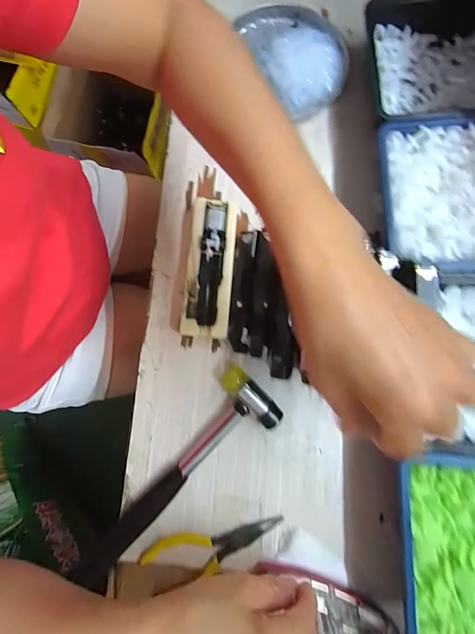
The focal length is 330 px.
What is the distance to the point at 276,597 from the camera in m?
0.28

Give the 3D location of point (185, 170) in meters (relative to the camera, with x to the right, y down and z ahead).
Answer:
(-0.060, -0.165, 0.344)

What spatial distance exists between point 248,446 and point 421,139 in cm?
33.3

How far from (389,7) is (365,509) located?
0.50 metres

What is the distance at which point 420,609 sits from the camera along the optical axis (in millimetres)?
305

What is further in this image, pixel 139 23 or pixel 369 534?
pixel 369 534

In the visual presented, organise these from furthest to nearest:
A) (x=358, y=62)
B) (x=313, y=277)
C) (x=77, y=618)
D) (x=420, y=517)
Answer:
(x=358, y=62)
(x=420, y=517)
(x=77, y=618)
(x=313, y=277)

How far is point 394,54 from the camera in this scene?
1.118 feet

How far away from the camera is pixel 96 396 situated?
477mm

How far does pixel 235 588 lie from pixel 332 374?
18.3 cm

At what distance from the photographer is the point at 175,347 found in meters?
0.34

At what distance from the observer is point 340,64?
35.0 cm

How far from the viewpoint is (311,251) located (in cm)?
16.1

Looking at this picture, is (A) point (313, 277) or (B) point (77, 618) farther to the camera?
(B) point (77, 618)

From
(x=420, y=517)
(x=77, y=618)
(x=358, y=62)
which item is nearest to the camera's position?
(x=77, y=618)

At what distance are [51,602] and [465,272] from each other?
401mm

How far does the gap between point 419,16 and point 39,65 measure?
0.74m

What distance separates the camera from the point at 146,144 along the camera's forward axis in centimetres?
62.6

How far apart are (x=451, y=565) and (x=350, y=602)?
9.4 centimetres

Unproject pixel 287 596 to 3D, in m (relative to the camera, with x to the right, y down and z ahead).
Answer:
(0.033, 0.197, 0.282)

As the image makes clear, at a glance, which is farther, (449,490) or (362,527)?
(362,527)

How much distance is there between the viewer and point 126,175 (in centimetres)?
48.2

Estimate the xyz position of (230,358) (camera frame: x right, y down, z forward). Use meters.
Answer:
(-0.011, 0.037, 0.348)
